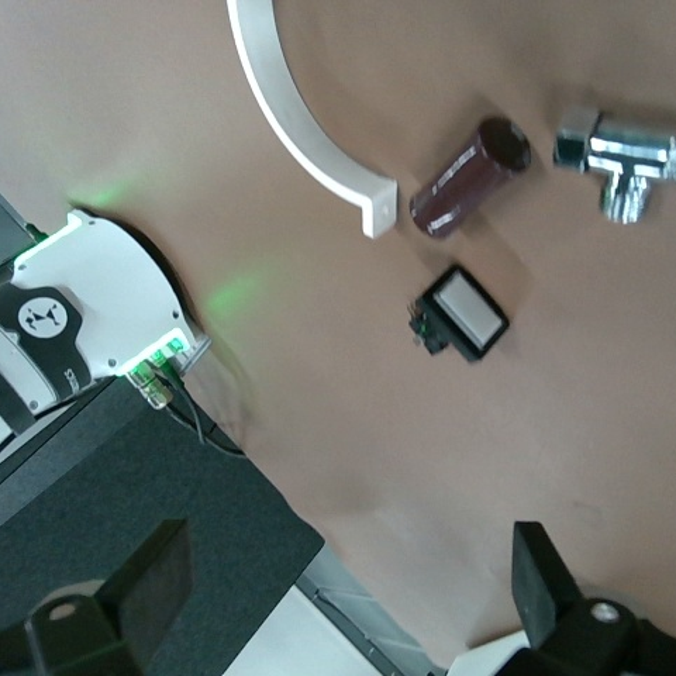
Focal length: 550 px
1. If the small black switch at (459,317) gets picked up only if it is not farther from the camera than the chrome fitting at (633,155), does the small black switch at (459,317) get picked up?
no
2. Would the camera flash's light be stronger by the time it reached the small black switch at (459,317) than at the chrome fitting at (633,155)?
no
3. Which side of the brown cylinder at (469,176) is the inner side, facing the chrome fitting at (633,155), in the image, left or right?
right
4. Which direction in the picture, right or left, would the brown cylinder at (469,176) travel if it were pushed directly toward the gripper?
left
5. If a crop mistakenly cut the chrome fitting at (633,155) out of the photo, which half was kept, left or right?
left
